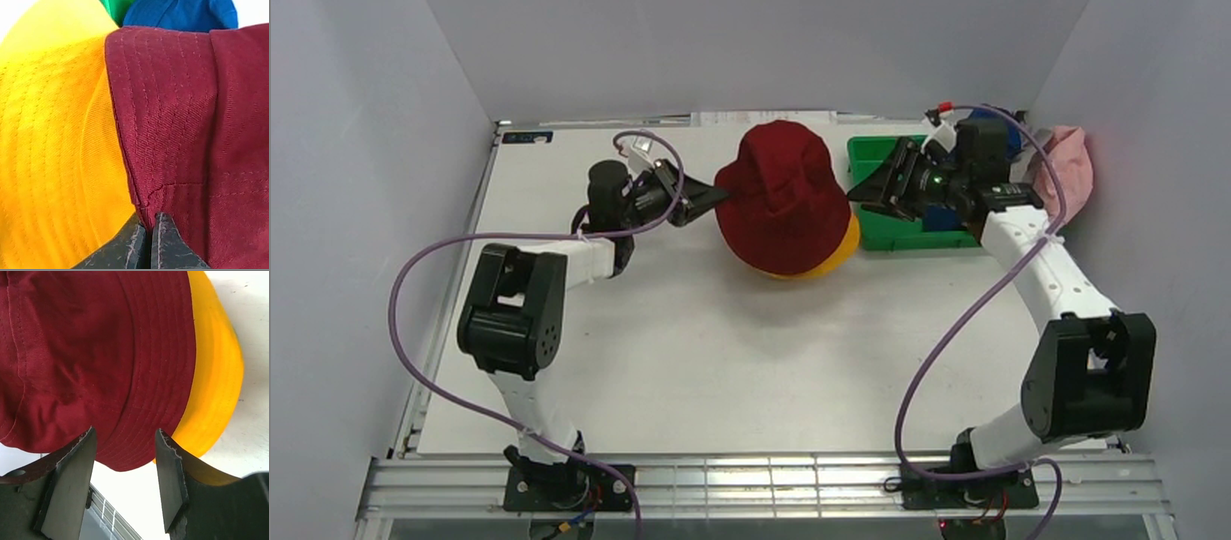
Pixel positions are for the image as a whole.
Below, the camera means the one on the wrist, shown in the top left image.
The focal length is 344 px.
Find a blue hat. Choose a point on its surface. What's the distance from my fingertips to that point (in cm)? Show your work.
Where the fingertips would meet: at (152, 220), depth: about 14.9 cm
Blue hat: at (184, 5), depth: about 53.6 cm
Ahead = object depth - fingertip depth = 53.6 - 14.9 = 38.7 cm
Right of the fingertips: about 3.7 cm
Down from the fingertips: about -29.5 cm
Total distance = sqrt(ahead^2 + right^2 + down^2) = sqrt(38.7^2 + 3.7^2 + (-29.5)^2) = 48.8 cm
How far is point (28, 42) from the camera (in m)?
0.15
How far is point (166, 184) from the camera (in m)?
0.15
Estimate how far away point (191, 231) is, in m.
0.15
